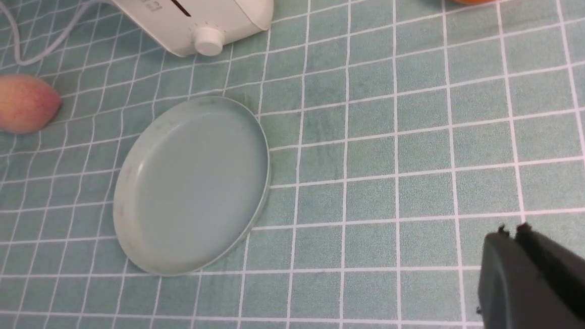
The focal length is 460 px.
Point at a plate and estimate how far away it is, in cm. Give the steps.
Location: (194, 175)
Edge pixels: (141, 268), (242, 105)
Apparent span = √((242 - 141)² + (268 - 105)²) = 192 px
Actual span ≈ 19.2 cm
Distance from the camera = focal length · actual span / apparent span = 460 · 19.2 / 192 = 46.0 cm
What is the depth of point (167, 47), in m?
0.505
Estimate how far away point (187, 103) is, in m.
0.510
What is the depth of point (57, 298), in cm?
50.5
